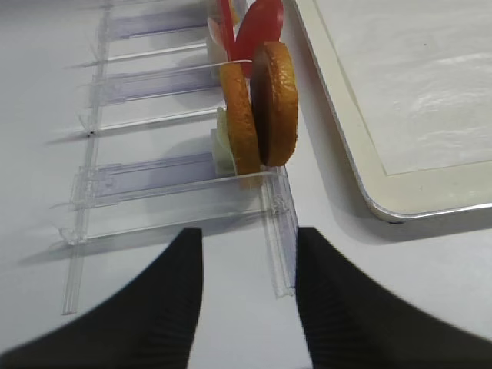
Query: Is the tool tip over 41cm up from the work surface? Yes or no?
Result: No
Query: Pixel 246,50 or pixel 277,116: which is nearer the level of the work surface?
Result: Pixel 246,50
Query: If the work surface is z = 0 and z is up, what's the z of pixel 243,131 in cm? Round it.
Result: 8cm
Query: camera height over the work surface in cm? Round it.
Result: 28cm
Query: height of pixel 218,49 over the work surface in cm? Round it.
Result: 5cm
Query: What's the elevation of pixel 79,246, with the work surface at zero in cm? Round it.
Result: 0cm
